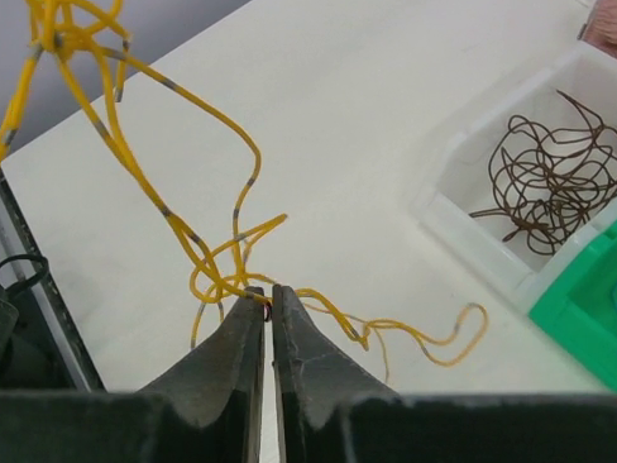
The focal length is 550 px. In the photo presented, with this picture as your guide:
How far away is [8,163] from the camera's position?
597 millimetres

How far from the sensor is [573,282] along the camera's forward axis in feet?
1.190

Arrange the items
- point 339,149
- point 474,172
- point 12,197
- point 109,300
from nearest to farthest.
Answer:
point 474,172, point 109,300, point 339,149, point 12,197

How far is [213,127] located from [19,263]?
0.238 meters

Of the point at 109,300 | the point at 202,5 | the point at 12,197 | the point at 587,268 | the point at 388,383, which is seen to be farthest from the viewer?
the point at 202,5

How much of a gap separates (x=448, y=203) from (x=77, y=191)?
373mm

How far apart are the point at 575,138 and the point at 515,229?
0.098 metres

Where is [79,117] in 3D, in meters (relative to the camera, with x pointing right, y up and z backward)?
(-0.266, 0.132, -0.614)

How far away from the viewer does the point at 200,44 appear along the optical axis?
638mm

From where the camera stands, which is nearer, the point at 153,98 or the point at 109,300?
the point at 109,300

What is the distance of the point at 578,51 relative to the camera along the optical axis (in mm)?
436

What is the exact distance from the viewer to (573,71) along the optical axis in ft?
1.443

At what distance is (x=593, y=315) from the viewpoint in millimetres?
406

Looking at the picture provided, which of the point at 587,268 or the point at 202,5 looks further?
the point at 202,5

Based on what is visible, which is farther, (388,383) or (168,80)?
(168,80)

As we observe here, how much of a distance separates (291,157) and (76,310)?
0.247m

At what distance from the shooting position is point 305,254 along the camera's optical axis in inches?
18.64

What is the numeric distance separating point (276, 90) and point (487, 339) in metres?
0.329

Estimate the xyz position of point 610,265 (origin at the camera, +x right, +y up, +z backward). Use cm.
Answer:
(21.1, -2.4, -39.7)

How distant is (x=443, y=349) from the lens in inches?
16.28

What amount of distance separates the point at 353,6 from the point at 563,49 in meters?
0.226

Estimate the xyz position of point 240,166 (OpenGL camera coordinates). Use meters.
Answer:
(-0.068, 0.064, -0.535)

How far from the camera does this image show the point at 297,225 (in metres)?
0.490
